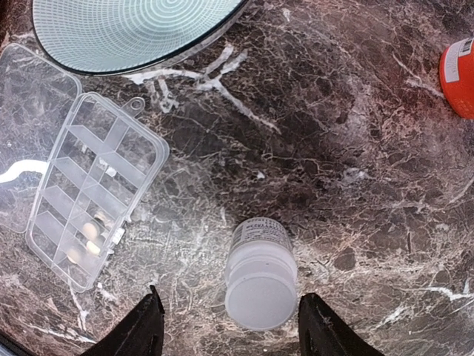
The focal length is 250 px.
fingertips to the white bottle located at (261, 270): 0.021 m
